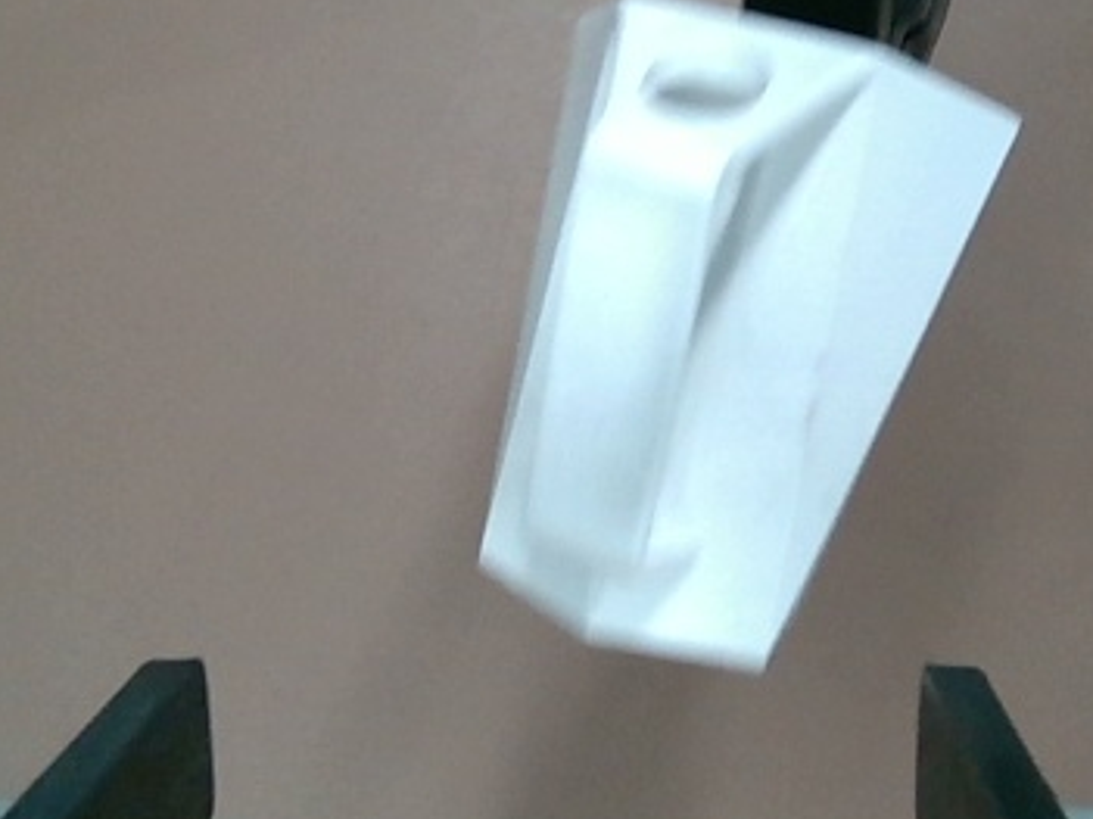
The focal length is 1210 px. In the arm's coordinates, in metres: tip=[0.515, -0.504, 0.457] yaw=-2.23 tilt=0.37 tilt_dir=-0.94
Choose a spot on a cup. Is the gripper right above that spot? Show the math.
Cup: pixel (727, 340)
Going straight down, the gripper lands at: (527, 650)
Error right in the picture ≈ 0.034 m
Error up in the picture ≈ 0.068 m
Picture right, in the arm's axes = (cos(yaw), sin(yaw)) = (cos(-2.23), sin(-2.23)) = (-0.612, -0.790)
Picture up, in the arm's axes = (-sin(yaw), cos(yaw)) = (0.790, -0.612)
Move = error right × picture right + error up × picture up = 0.034 × (-0.612, -0.790) + 0.068 × (0.790, -0.612) = (0.033, -0.068) m
Target = tip + move = (0.515, -0.504) + (0.033, -0.068) = (0.548, -0.572) m
Length of the move = √(0.033² + (-0.068)²) = 0.076 m
Lined up (within 0.02 m)? 0.076 ≥ 0.02, so no
